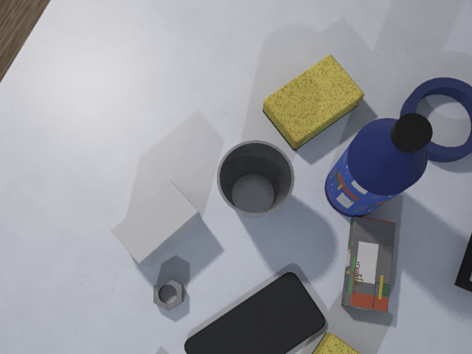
- Can I get the width of the sponge at column 312, row 102 in millimeters? Roughly is fine.
= 71
- Tell me how long the sponge at column 312, row 102 is, end to end. Report lengths in millimeters. Roughly is fine.
= 106
- What's your best estimate of how long the box at column 369, row 265 is in millimeters? Roughly is fine.
= 101
- Can you estimate how wide the box at column 369, row 265 actually is in millimeters? Roughly is fine.
= 51
